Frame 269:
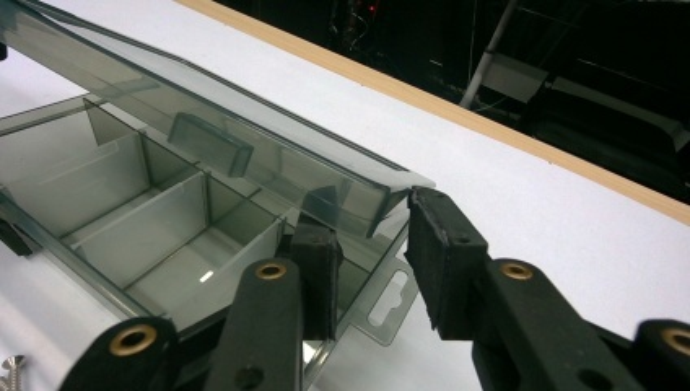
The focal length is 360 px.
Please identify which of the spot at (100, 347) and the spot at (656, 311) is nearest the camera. spot at (100, 347)
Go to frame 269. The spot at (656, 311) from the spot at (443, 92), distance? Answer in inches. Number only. 70.8
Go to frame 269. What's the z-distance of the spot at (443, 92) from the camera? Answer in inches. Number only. 73.9
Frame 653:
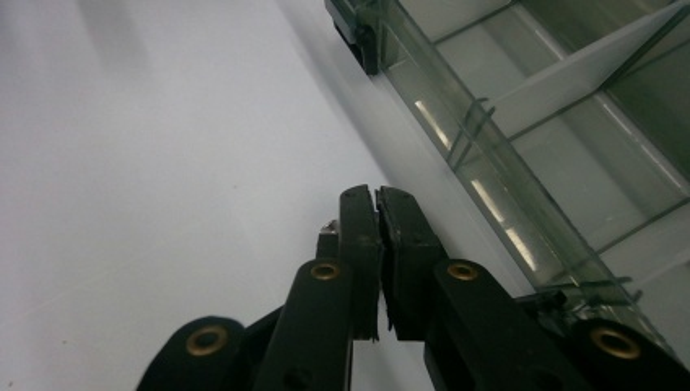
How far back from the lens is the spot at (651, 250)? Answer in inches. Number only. 4.4
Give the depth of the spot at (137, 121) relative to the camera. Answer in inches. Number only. 5.6
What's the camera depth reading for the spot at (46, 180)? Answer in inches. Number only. 5.5
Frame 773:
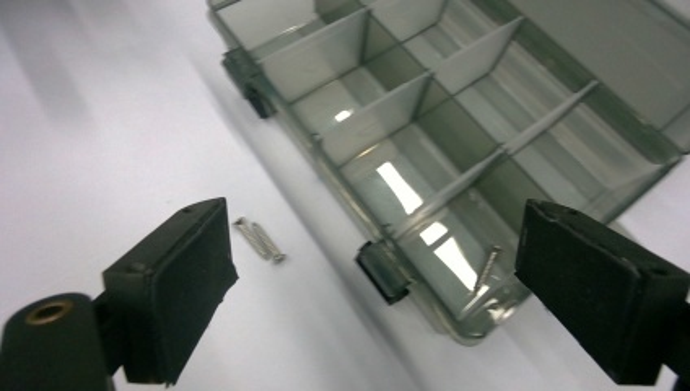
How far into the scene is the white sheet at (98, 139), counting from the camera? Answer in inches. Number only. 7.5
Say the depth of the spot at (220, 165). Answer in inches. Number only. 7.4
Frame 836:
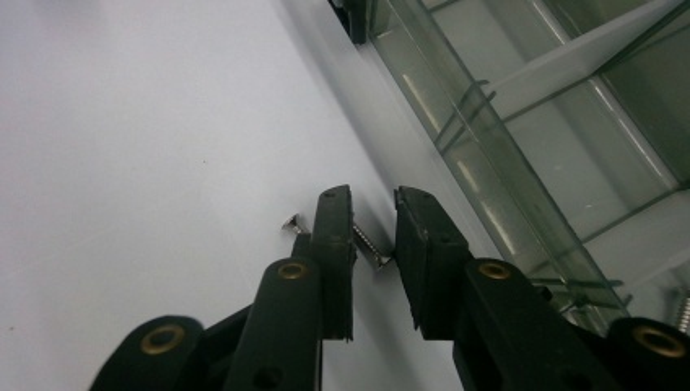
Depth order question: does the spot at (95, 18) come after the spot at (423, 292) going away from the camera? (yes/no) Yes.
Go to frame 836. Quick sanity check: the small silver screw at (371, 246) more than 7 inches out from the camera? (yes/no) No.
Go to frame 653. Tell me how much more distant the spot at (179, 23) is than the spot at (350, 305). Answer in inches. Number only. 3.7
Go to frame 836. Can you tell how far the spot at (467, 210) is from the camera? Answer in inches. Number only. 4.5
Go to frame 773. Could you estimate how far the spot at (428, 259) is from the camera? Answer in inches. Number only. 6.8
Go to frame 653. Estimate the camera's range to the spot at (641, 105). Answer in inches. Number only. 4.6
